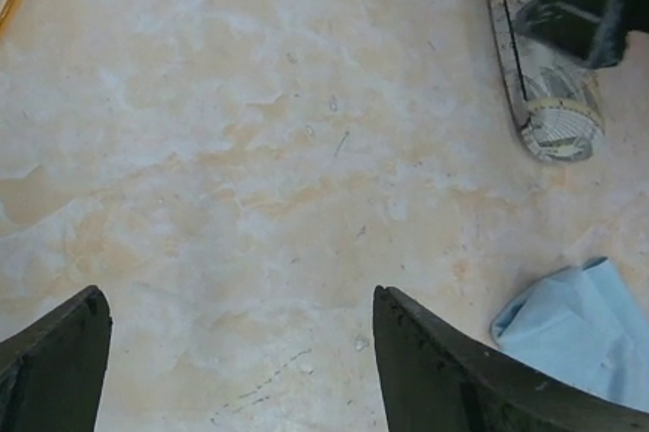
If you want to line up with the light blue cloth near x=580, y=328, is it a left or a right move?

right

How much does the wrist need to advance for the fingertips to be even with the light blue cloth near x=580, y=328 in centimeters?

11.0 centimeters

